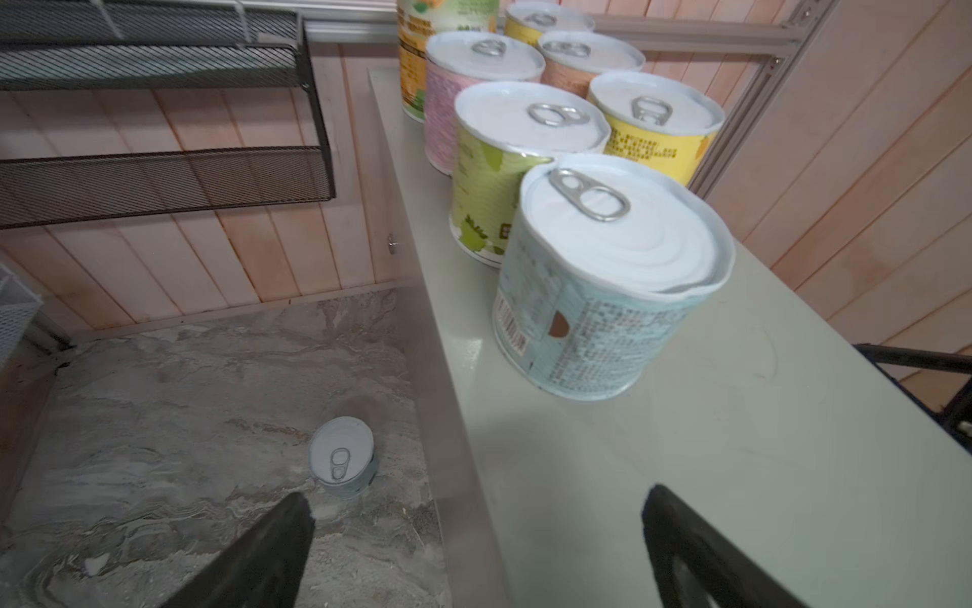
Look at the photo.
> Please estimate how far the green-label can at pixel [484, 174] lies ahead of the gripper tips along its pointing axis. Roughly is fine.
10 centimetres
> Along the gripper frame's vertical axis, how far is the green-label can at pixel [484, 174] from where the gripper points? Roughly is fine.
up 7 centimetres
